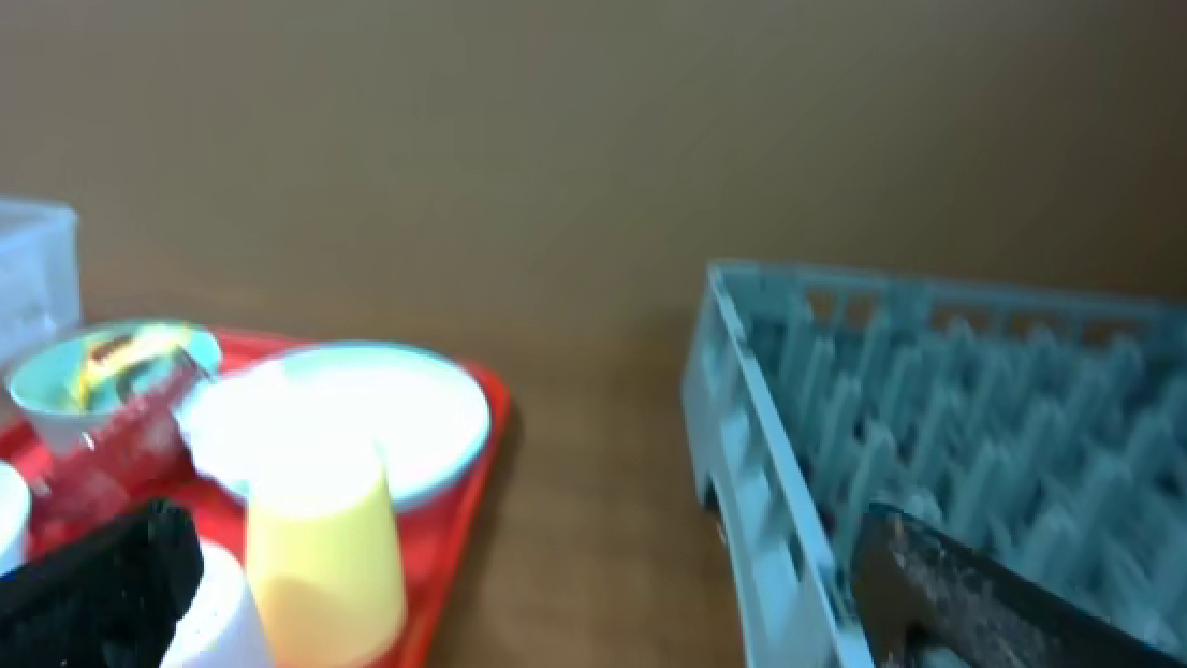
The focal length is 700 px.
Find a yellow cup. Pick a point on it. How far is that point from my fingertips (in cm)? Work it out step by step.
Where the fingertips would meet: pixel (517, 535), depth ≈ 9.5 cm
Yellow cup: pixel (331, 518), depth ≈ 28.2 cm
Ahead = object depth - fingertip depth = 28.2 - 9.5 = 18.7 cm
Right of the fingertips ≈ -7.6 cm
Down from the fingertips ≈ 6.2 cm
Straight-line distance = √(ahead² + right² + down²) = √(18.7² + (-7.6)² + 6.2²) = 21.1 cm
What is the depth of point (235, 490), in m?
0.378
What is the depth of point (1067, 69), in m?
0.511
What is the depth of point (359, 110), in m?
0.616
